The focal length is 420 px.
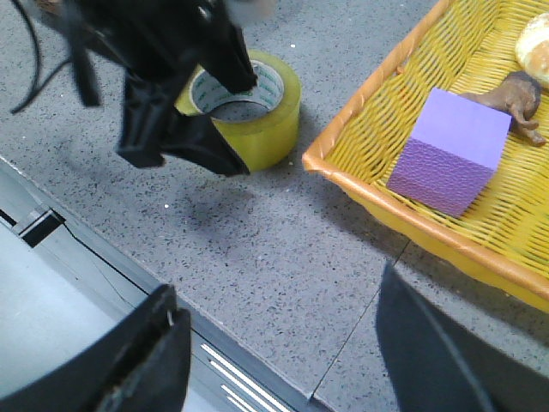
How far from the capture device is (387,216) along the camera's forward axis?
0.281m

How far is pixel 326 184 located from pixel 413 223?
11.6cm

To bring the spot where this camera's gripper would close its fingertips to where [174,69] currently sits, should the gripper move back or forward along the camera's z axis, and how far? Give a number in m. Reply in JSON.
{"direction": "forward", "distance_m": 0.128}

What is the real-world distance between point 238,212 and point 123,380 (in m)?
0.274

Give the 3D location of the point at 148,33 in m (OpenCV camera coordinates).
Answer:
(-0.065, -0.086, 0.226)

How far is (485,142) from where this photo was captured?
0.291 m

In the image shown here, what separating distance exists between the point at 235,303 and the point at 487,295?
0.181 metres

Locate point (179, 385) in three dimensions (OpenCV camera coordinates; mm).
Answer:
(-23, 48, 107)

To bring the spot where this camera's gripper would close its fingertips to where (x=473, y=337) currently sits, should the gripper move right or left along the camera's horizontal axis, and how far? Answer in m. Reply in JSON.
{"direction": "right", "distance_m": 0.035}

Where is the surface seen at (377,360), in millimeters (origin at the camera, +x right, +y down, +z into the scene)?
(70, 108, 280)

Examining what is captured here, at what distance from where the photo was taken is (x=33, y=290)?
1.197m

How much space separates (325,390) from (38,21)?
510 mm

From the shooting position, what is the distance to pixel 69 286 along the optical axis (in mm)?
1203

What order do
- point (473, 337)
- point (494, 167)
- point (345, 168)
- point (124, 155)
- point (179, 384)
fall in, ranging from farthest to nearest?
point (345, 168), point (494, 167), point (124, 155), point (179, 384), point (473, 337)

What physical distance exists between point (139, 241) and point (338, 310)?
16.1cm

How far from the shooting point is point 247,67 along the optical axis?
0.325 m

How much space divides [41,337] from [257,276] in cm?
104.8

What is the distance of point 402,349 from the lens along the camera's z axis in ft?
0.315

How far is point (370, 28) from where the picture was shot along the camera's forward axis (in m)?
0.494

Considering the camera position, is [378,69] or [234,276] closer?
[234,276]

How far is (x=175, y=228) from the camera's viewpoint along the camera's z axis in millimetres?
339

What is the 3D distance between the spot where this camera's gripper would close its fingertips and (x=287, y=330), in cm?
18.5

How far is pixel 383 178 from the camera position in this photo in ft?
1.146

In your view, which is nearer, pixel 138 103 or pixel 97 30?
pixel 97 30

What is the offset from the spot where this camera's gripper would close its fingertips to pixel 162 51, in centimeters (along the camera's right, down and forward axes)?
(-6.4, -11.2, 12.0)

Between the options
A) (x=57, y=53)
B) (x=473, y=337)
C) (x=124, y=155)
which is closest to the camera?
(x=473, y=337)

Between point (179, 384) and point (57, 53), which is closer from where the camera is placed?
point (179, 384)
